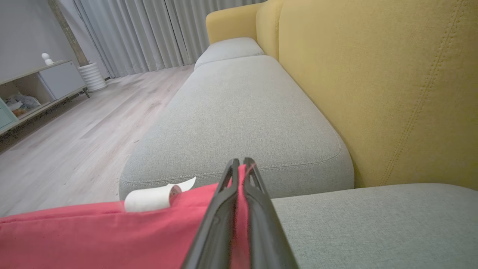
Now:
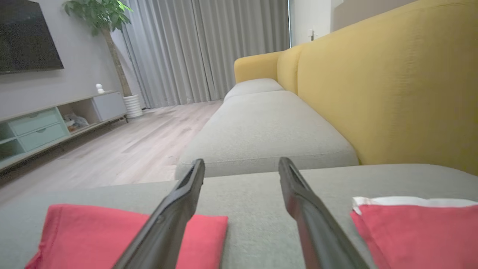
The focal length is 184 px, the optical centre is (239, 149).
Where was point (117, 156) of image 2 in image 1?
[75, 143]
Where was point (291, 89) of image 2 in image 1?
[272, 53]
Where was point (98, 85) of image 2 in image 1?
[44, 55]
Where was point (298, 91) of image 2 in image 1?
[279, 56]
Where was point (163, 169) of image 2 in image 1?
[127, 159]
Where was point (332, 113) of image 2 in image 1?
[321, 93]
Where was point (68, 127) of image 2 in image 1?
[15, 111]
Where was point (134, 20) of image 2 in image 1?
out of view
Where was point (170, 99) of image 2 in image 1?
[137, 65]
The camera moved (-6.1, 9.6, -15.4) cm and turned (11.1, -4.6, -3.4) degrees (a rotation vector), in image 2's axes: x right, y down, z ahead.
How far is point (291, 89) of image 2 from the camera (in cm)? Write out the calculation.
In image 1: (272, 53)
Lens distortion: small
With the camera's turn undone = (272, 53) rotated by (-11.1, 4.6, 3.4) degrees = (289, 96)
Disparity in y = 96 − 89 = 7 px, too small to triangulate
Depth ≈ 152.8 cm
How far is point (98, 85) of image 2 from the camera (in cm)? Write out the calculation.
In image 1: (44, 55)
Lens distortion: too large to triangulate
Depth ≈ 249.2 cm
